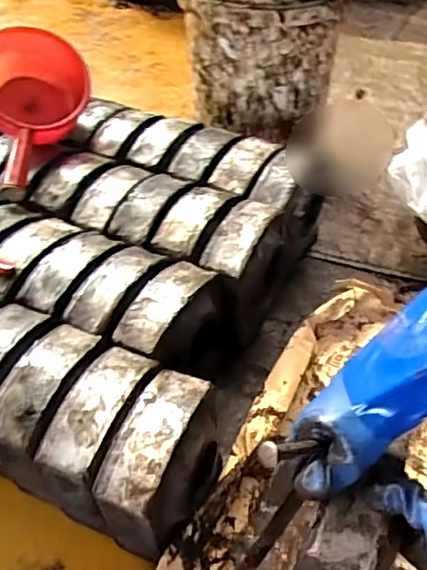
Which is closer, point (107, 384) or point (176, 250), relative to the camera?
point (107, 384)

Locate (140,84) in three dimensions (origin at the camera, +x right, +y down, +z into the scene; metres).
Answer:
(-0.168, -0.458, 1.272)

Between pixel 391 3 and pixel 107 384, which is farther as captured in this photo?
pixel 391 3

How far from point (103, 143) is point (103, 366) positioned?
1.480 ft

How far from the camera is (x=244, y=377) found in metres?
0.756

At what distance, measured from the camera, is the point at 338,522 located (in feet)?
1.443

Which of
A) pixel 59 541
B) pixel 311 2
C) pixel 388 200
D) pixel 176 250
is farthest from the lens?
pixel 388 200

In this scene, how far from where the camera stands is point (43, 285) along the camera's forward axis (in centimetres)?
66.3

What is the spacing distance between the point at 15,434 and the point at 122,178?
42.5 centimetres

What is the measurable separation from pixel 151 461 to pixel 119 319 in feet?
0.638

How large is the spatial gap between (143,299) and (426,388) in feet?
1.124

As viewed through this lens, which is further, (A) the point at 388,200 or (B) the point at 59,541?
(A) the point at 388,200

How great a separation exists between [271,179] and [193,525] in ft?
1.593

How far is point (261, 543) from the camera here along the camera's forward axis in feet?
1.668

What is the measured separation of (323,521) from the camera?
0.442 m

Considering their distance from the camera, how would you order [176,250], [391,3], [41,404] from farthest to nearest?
[391,3], [176,250], [41,404]

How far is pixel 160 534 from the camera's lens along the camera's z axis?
0.506 m

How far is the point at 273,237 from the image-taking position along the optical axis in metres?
0.738

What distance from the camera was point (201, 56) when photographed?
3.035 feet

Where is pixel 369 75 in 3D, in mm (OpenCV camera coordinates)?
(349, -465, 1248)

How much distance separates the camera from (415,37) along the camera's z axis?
132.7cm

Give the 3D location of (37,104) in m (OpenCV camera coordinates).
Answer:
(-0.286, -0.291, 0.893)

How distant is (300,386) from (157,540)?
305mm
